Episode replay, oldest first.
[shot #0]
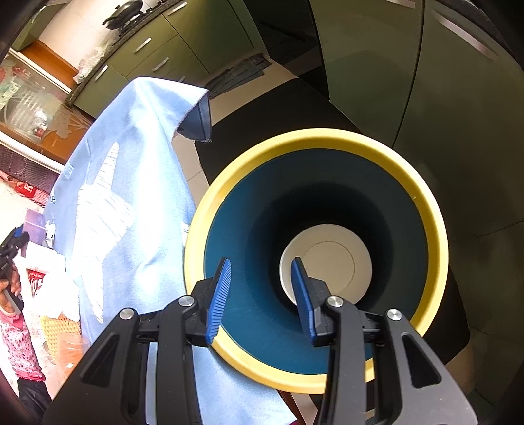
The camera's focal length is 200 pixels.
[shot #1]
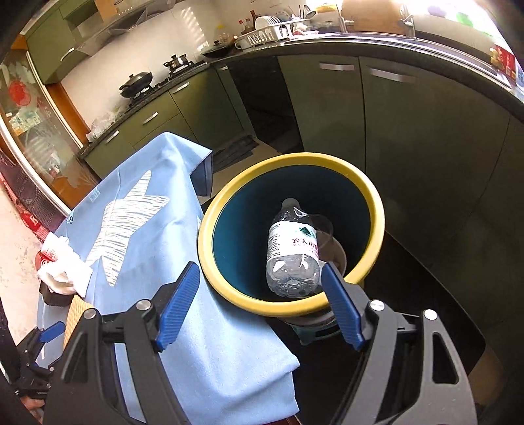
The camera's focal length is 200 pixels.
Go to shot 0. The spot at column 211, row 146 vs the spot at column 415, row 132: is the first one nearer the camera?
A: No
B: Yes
A
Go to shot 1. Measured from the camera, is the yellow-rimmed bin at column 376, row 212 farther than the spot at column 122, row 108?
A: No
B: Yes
A
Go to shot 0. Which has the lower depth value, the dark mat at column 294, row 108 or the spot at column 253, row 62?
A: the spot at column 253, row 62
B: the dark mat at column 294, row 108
B
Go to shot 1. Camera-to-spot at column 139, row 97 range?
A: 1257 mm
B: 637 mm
A
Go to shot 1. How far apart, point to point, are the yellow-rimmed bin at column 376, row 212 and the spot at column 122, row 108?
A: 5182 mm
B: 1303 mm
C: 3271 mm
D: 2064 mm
D
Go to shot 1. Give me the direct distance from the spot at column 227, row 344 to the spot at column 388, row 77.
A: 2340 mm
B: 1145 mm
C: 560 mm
C
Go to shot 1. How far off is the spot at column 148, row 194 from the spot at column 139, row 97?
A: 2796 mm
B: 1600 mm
B
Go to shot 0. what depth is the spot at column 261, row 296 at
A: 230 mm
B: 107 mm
A
